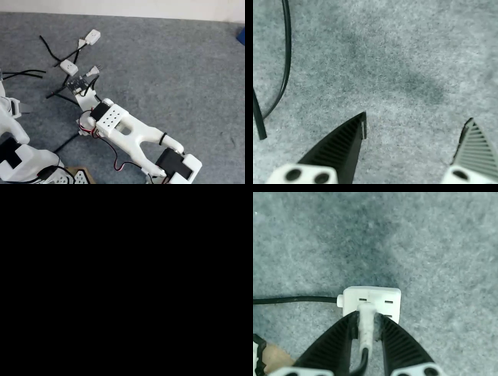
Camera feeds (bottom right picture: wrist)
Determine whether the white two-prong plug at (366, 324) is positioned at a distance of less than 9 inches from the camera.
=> Yes.
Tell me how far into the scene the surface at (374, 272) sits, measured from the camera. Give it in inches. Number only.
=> 6.2
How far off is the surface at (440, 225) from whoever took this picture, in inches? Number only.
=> 5.8
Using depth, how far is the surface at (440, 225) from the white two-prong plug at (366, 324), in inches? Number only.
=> 4.0
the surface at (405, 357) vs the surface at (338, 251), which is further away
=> surface at (338, 251)
